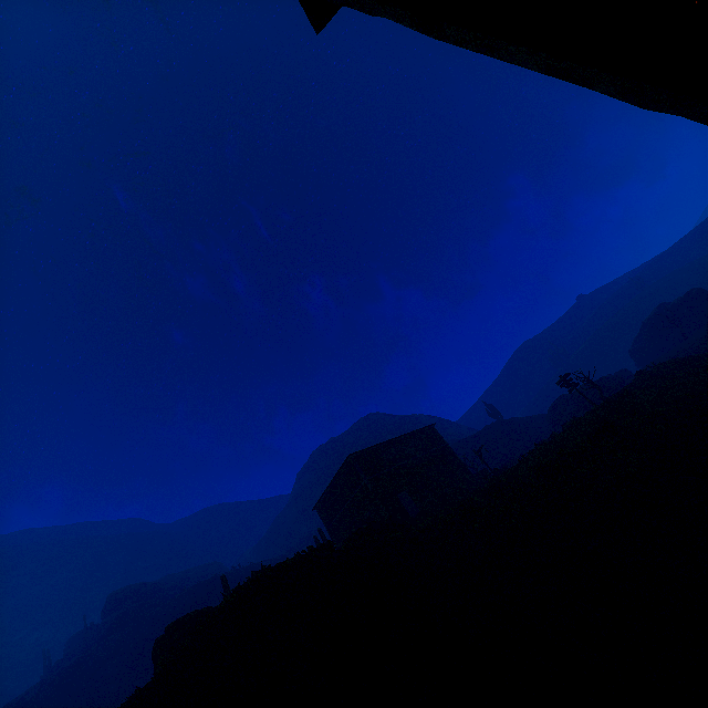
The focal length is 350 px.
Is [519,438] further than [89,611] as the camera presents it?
No

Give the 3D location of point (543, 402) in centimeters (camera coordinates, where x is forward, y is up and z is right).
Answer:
(7762, -1055, 4160)

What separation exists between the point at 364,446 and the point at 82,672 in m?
46.5

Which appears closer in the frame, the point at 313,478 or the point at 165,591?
the point at 165,591

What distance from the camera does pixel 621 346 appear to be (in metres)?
63.7

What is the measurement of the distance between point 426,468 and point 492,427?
80.0 feet

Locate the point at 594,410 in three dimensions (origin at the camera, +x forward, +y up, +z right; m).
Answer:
(21.75, -3.50, 14.78)

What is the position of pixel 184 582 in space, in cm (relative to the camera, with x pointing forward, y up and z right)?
(5534, -3571, -2655)

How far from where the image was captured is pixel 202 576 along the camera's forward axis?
186 ft

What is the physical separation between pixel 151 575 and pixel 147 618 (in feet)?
140

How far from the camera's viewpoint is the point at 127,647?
39.4m

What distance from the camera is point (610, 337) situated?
66.5m

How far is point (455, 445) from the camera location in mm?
49219

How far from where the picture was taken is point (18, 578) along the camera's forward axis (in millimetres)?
77938

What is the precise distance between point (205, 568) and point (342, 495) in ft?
156

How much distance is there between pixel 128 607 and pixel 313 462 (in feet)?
129

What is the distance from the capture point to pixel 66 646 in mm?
49469

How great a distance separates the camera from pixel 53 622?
6281 cm

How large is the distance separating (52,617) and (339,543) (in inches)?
2804

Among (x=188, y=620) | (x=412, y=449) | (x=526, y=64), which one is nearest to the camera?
(x=526, y=64)

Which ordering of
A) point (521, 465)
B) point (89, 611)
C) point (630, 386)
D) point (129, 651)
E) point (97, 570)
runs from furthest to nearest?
point (97, 570)
point (89, 611)
point (129, 651)
point (630, 386)
point (521, 465)

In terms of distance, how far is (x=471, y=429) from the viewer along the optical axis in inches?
2881

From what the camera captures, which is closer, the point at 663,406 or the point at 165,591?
the point at 663,406
